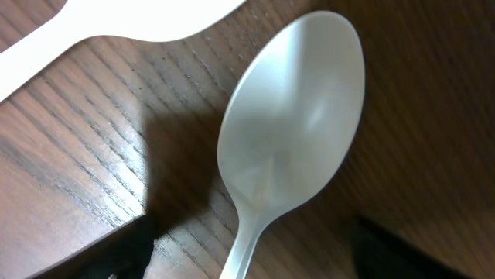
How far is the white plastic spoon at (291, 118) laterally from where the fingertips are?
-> Right 1.4 centimeters
